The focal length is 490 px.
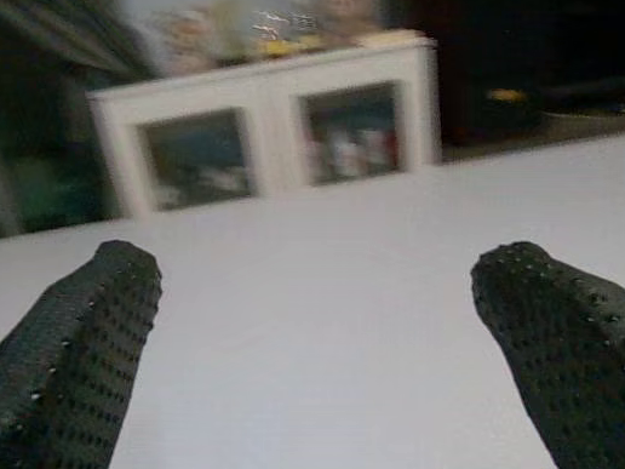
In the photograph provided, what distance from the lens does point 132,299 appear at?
0.087 metres

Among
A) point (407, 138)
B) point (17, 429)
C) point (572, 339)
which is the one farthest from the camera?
point (407, 138)

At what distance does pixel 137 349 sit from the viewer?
88 millimetres

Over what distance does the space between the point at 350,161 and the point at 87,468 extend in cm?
107.6

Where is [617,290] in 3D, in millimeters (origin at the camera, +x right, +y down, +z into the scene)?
(47, 9, 79)

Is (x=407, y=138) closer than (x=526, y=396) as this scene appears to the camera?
No

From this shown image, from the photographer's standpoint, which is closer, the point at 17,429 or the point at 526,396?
the point at 17,429

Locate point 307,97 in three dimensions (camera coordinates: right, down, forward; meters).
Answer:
(-0.014, -0.288, 1.024)

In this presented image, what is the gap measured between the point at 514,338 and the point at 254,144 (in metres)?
0.983

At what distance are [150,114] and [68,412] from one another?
1.014 m

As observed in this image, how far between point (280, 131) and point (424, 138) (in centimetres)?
31.4

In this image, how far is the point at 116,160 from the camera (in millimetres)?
1004

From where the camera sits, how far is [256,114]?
1.020 metres

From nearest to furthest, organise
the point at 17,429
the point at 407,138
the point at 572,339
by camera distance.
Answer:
the point at 17,429 → the point at 572,339 → the point at 407,138

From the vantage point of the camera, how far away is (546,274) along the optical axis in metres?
0.086

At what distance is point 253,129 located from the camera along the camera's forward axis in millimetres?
1029

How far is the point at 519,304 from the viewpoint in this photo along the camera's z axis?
9.3cm

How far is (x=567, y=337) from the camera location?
0.259ft

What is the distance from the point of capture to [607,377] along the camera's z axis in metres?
0.070

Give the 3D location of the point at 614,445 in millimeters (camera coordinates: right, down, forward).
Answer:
(41, 29, 70)

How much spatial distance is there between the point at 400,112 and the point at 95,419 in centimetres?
104.8

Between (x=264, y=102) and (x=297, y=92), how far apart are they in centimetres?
7.1
